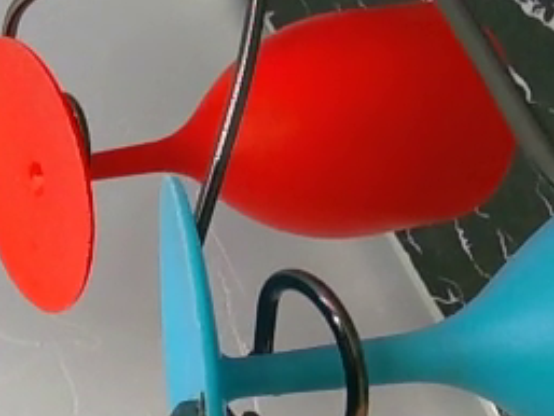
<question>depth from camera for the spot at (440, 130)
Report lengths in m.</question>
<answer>~0.285 m</answer>
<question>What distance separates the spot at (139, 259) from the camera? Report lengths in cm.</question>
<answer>~50.8 cm</answer>
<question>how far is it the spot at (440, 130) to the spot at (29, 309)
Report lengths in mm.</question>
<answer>~263 mm</answer>
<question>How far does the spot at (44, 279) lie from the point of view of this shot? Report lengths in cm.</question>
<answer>~23.6 cm</answer>
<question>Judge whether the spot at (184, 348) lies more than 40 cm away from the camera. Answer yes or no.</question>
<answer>no</answer>
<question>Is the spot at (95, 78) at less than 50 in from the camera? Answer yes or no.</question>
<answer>yes</answer>
